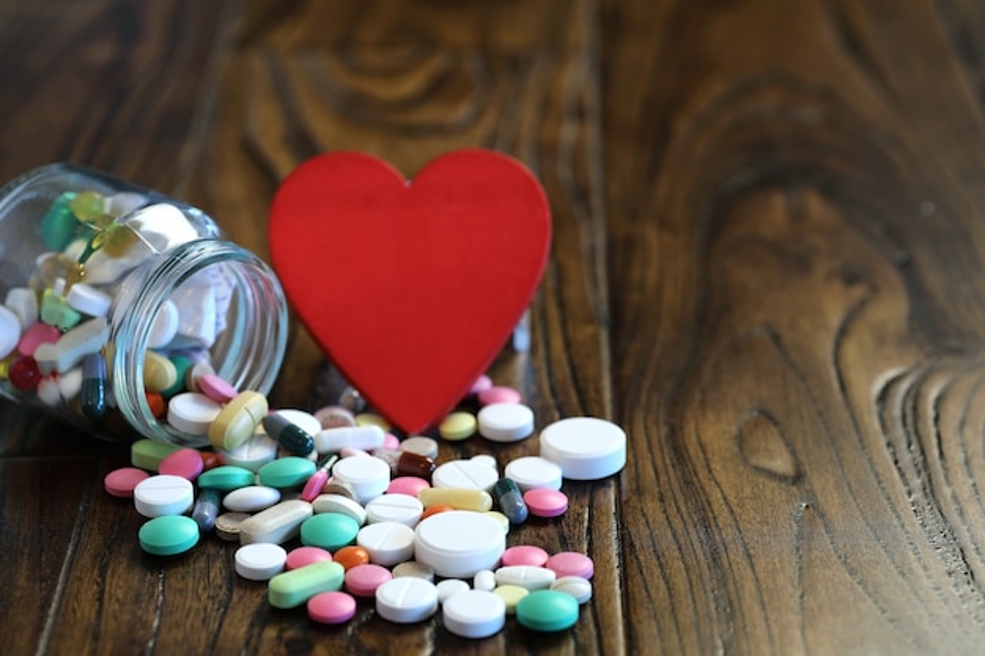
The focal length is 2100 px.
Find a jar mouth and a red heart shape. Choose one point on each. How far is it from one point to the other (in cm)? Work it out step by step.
Jar mouth: at (235, 331), depth ≈ 42.0 cm
Red heart shape: at (411, 269), depth ≈ 42.4 cm
Gap in the image plane ≈ 3.7 cm
Depth gap = 42.4 − 42.0 = 0.4 cm
Distance = √(gap in the image plane² + depth gap²) = √(3.7² + 0.4²) = 3.7 cm
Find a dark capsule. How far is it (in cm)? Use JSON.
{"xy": [93, 386], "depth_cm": 39.0}
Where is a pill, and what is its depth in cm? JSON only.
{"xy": [458, 543], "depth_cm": 36.4}
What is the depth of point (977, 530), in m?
0.378
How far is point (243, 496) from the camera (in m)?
0.381
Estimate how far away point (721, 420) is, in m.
0.415
